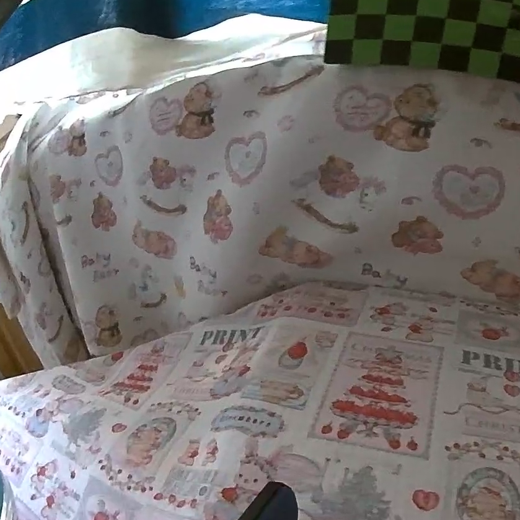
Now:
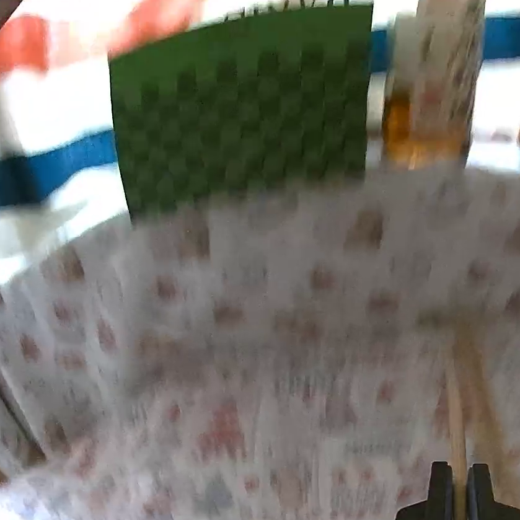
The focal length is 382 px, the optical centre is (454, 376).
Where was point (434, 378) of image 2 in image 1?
out of view
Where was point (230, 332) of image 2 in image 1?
[404, 263]
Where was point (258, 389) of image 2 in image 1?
[437, 351]
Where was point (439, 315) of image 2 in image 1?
out of view
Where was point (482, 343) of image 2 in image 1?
out of view
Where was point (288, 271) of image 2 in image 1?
out of view
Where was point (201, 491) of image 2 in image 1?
[331, 487]
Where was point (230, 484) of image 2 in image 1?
[386, 488]
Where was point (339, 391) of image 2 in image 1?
out of view
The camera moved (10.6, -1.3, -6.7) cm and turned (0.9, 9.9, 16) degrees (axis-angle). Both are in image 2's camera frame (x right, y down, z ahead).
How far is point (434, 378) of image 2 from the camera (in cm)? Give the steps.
In image 1: out of view, so can't triangulate
Estimated depth ≈ 29.7 cm
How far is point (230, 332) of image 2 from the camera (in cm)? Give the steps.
In image 1: (404, 263)
Lens distortion: too large to triangulate
Estimated depth ≈ 28.3 cm
